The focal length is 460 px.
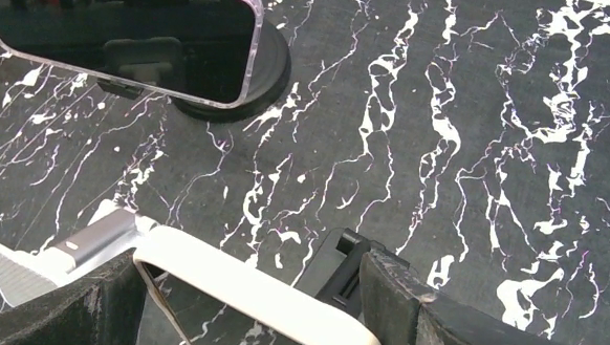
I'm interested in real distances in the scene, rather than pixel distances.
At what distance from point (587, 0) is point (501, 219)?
237mm

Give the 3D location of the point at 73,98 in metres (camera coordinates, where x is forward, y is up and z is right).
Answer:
(0.396, 0.066, -0.206)

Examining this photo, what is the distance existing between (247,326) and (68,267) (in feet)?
0.601

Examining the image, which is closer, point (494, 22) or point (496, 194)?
point (496, 194)

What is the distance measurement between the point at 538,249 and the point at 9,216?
0.401 m

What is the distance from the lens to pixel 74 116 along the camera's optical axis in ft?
1.269

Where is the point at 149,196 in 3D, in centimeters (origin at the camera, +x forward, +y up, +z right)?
(35.1, -1.9, -12.3)

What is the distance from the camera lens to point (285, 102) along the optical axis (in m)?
0.389

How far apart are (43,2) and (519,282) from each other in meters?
0.342

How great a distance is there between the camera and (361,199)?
13.64 inches

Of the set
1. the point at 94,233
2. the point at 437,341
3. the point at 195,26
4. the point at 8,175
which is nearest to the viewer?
the point at 437,341

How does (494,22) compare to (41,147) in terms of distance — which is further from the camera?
(494,22)

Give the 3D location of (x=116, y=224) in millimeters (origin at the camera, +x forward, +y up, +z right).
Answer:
(301, -36, -129)

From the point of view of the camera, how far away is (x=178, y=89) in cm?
27.6

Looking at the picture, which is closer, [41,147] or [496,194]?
[496,194]

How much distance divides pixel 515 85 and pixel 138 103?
31.8 cm

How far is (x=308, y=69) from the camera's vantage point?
1.324 feet

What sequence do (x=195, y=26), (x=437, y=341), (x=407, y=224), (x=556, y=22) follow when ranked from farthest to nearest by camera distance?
(x=556, y=22)
(x=407, y=224)
(x=195, y=26)
(x=437, y=341)

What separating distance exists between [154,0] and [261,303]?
0.189 m

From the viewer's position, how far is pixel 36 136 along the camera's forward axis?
0.379 m

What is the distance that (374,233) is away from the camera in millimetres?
334

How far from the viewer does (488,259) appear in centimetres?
32.4

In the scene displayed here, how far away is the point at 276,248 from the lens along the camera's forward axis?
330mm
